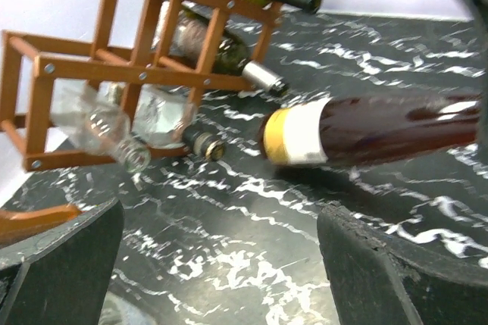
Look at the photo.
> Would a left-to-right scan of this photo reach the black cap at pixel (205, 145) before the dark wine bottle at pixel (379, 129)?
yes
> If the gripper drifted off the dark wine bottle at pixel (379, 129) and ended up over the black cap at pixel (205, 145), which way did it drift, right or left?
left
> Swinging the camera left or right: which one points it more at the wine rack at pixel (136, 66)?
left
